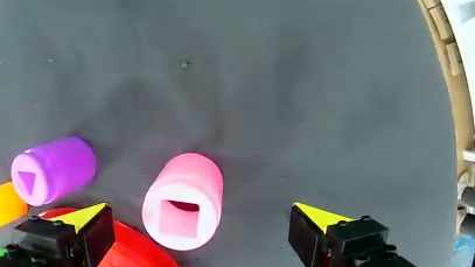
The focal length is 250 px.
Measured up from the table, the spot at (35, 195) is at 51 mm.
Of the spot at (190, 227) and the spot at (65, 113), the spot at (65, 113) is lower.
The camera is 148 mm above the table.
